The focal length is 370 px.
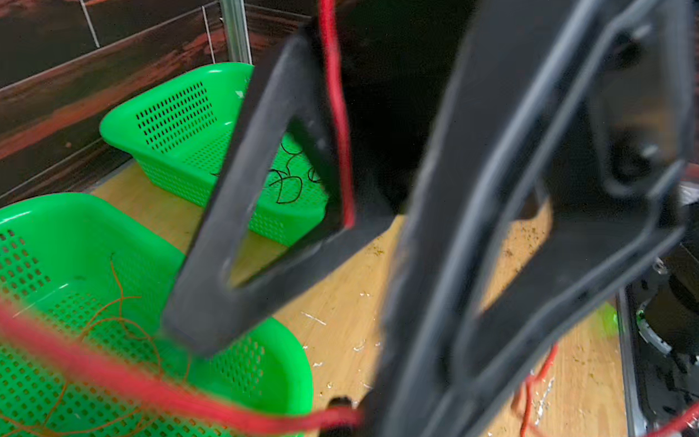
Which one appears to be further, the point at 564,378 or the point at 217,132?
the point at 217,132

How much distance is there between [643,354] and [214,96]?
66.6 centimetres

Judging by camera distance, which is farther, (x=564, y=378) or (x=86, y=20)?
(x=86, y=20)

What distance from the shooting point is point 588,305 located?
8.7cm

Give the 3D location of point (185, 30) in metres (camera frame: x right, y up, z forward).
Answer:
(-0.288, 0.311, 0.648)

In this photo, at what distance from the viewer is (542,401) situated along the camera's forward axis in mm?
358

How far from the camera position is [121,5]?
20.92 inches

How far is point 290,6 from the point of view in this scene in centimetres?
66.6

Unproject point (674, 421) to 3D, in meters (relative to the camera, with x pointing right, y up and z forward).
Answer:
(0.292, -0.170, 0.341)

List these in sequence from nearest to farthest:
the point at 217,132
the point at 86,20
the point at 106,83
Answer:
the point at 86,20, the point at 106,83, the point at 217,132

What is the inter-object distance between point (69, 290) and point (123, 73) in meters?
0.33

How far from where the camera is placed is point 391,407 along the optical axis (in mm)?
62

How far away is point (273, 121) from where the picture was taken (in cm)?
9.6

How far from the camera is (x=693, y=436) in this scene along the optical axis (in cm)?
33.3

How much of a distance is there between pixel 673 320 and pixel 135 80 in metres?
0.75

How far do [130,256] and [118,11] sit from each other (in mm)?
379

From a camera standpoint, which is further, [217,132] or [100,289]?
[217,132]

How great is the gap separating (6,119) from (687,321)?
2.491 ft

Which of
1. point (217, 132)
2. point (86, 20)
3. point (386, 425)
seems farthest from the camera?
point (217, 132)

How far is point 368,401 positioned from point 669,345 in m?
0.45

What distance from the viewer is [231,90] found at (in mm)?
637

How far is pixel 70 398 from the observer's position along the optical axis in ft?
1.10

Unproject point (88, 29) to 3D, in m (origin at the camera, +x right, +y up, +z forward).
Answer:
(-0.355, 0.241, 0.500)
